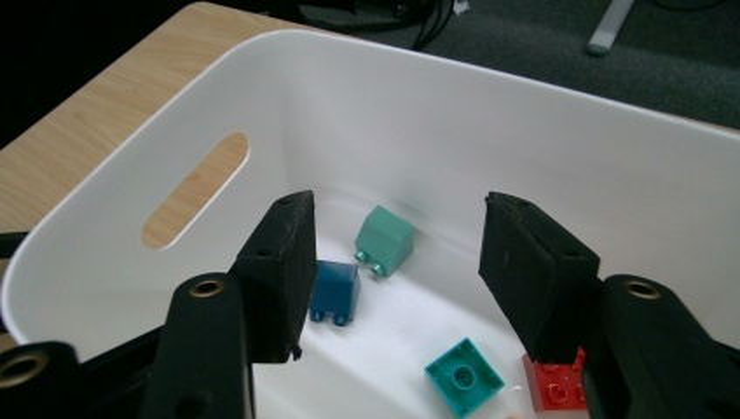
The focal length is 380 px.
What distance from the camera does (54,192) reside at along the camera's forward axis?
0.38 metres

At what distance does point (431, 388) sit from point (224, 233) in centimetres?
16.2

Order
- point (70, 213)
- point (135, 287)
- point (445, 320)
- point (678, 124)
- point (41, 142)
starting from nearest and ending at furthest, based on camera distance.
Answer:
point (678, 124) < point (70, 213) < point (135, 287) < point (445, 320) < point (41, 142)

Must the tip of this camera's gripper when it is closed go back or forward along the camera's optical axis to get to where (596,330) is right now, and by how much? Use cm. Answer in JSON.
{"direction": "back", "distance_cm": 4.1}

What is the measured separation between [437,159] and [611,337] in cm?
16.9

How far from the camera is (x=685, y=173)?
0.15m

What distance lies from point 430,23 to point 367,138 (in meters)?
1.48

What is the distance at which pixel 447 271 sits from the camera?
0.27 metres

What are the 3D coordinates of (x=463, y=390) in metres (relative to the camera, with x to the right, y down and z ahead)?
(0.052, 0.100, 0.208)

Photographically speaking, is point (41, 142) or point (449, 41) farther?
point (449, 41)

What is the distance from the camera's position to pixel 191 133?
197 millimetres

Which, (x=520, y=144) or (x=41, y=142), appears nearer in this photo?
(x=520, y=144)

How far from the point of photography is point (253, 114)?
22.7cm

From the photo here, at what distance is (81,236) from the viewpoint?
167 mm

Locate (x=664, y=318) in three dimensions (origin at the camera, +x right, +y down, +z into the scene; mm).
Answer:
(48, 18, 61)

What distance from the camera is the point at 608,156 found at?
0.16 metres

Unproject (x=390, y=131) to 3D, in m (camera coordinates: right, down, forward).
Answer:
(0.012, -0.046, 0.227)

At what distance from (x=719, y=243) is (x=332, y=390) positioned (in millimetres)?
212

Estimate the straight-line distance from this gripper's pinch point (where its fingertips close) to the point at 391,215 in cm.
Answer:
14.9

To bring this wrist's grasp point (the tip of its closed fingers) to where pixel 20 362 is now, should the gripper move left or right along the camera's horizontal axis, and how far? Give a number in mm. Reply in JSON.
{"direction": "left", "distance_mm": 61}

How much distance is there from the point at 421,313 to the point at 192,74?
15.31 inches

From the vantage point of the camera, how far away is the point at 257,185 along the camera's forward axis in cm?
25.4

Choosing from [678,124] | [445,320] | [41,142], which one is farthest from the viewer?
[41,142]

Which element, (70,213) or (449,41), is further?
(449,41)

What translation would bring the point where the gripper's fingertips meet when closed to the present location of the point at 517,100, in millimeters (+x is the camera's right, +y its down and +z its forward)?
(56, -54, 53)

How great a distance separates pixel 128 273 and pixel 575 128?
22.4cm

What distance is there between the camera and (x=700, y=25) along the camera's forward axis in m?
1.30
